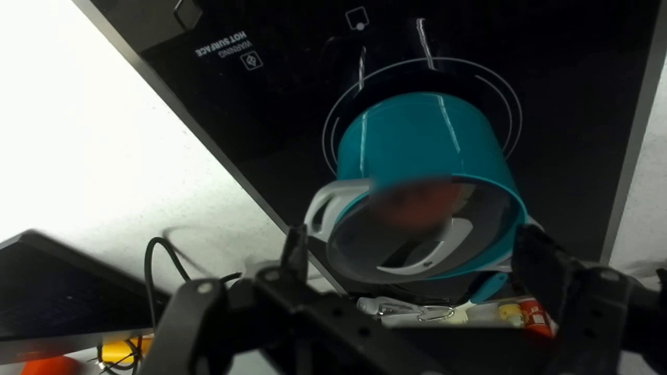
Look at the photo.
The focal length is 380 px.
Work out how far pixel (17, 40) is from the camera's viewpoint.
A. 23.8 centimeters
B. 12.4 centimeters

A

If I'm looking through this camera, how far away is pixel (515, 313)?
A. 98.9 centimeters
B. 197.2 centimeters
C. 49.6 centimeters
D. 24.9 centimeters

C

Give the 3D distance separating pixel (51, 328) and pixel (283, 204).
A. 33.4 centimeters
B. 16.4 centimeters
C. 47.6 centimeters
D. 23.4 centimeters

C

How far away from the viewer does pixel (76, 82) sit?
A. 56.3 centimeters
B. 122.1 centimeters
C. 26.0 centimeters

C

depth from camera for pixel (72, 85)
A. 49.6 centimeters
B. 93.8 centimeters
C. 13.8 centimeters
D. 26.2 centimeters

D

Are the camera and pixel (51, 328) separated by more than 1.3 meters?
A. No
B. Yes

A

